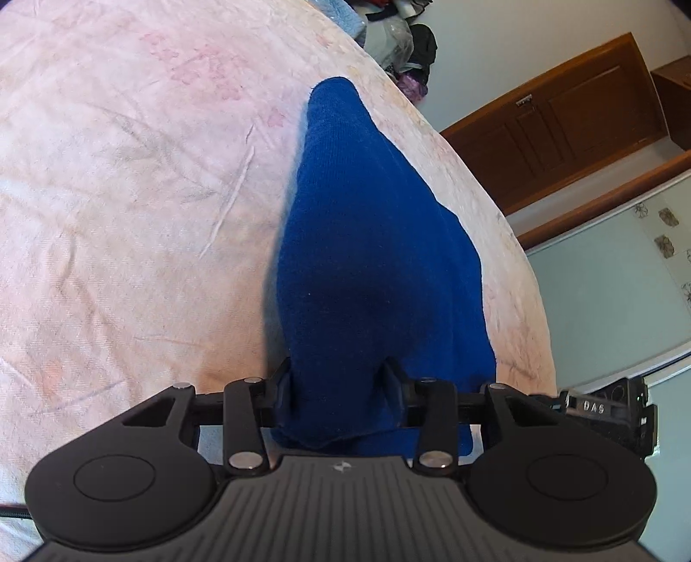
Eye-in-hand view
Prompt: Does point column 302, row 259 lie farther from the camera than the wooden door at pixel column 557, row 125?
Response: No.

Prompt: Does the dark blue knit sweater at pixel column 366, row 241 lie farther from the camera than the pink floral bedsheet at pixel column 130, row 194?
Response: Yes.

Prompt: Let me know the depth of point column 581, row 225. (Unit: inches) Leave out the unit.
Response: 46.6

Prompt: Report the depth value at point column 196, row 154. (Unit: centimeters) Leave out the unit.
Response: 15.8

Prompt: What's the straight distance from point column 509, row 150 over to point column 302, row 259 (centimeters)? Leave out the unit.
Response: 249.2

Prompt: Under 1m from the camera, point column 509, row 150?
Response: No.

